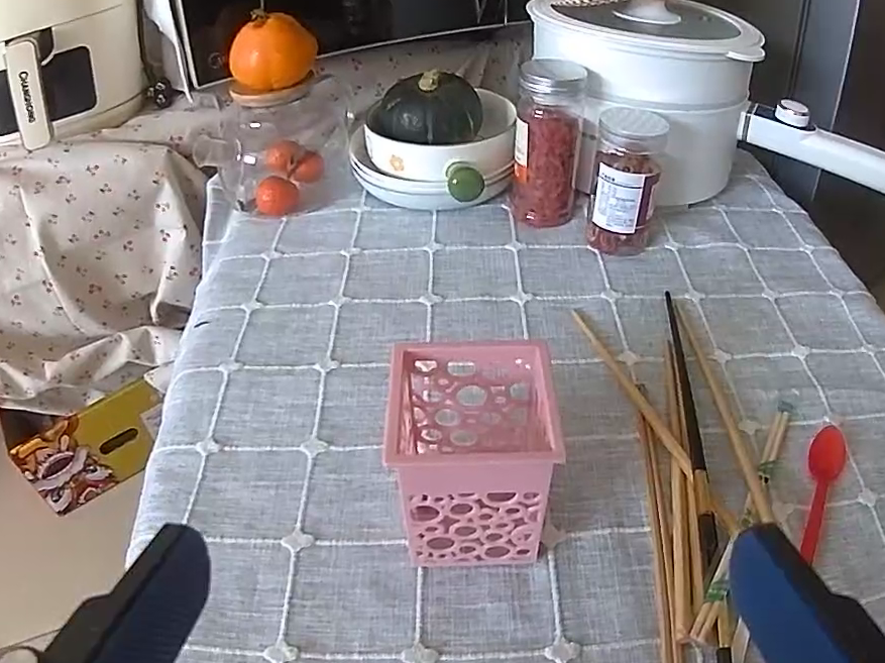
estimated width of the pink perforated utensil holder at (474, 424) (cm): 7.5
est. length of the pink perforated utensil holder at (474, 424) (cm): 11.3
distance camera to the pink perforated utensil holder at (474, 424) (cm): 33.4
